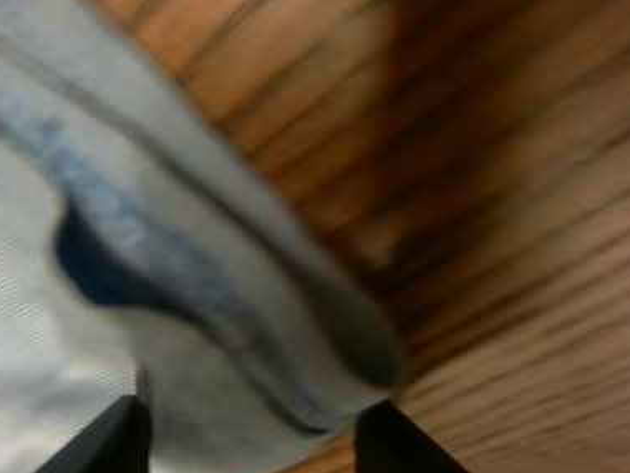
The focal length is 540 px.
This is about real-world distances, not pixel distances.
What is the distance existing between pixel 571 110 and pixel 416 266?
30 mm

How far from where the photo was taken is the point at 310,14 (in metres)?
0.067

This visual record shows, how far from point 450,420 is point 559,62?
2.52 inches

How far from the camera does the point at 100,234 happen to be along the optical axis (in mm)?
89

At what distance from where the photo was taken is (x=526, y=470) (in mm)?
105

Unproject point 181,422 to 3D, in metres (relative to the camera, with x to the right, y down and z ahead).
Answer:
(-0.027, 0.037, 0.105)

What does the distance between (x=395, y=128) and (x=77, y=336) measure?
71 mm

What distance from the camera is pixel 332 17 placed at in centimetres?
6.7

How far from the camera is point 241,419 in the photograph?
0.103 meters

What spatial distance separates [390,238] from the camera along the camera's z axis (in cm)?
8.3

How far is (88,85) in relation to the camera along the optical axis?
7.6cm

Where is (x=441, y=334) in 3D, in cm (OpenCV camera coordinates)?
(2.0, 1.6, 9.1)

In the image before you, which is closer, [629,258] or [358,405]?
[629,258]

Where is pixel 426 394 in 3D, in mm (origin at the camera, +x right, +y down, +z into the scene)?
(19, 28, 98)

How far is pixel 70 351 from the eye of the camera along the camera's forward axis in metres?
0.102

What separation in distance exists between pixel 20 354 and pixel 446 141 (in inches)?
3.69

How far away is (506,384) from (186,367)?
2.20 inches

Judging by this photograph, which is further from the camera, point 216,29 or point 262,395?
point 262,395

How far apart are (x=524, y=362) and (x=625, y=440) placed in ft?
0.079

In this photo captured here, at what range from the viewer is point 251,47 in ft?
0.230
